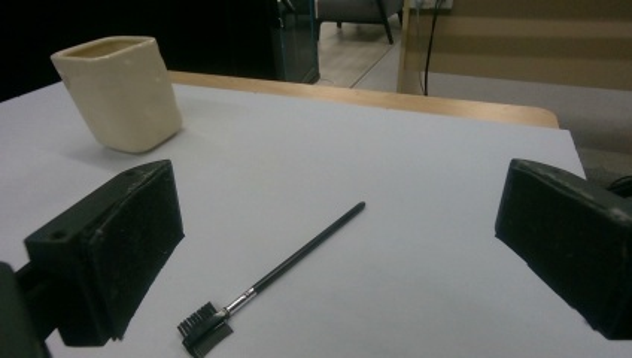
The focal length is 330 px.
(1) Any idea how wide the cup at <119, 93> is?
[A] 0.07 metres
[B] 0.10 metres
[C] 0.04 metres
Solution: [B]
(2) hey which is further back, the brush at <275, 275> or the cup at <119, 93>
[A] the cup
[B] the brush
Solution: [A]
